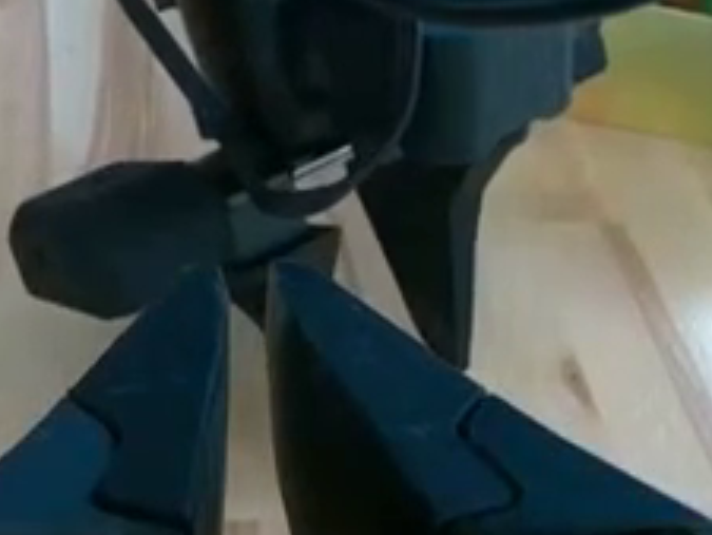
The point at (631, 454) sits 35.8 cm from the camera.
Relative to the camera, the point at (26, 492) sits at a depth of 6.2 cm.
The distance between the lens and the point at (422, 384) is 8.2 cm.
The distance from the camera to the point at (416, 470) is 7.1 cm.
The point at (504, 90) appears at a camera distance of 24.7 cm.
